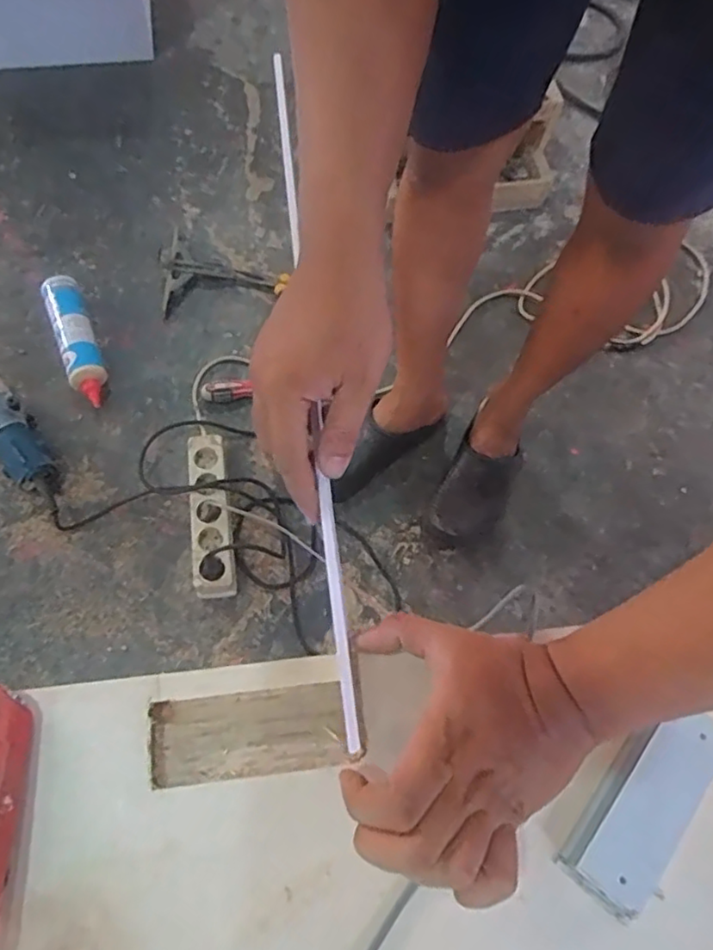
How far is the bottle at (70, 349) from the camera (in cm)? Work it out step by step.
Edges: (57, 275), (98, 408)
Physical size ≈ 24.5 cm
Size in the image = √((98 - 57)² + (408 - 275)²) = 139 px
Focal length ≈ 630 px
Distance = focal length × physical size / size in the image = 630 × 24.5 / 139 = 111.0 cm
